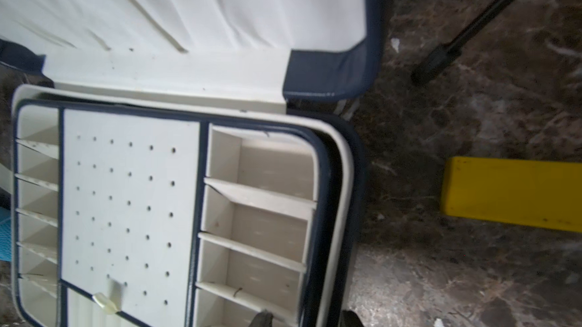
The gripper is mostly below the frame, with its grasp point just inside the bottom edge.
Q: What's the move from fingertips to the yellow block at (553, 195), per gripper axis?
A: right by 4.5 inches / up by 1.6 inches / forward by 1.1 inches
